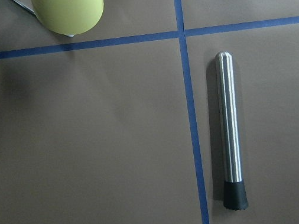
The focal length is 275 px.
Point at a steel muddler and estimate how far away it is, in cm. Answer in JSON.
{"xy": [228, 138], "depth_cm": 36.5}
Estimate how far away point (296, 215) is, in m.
0.379
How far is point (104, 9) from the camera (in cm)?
38.2
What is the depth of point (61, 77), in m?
0.378
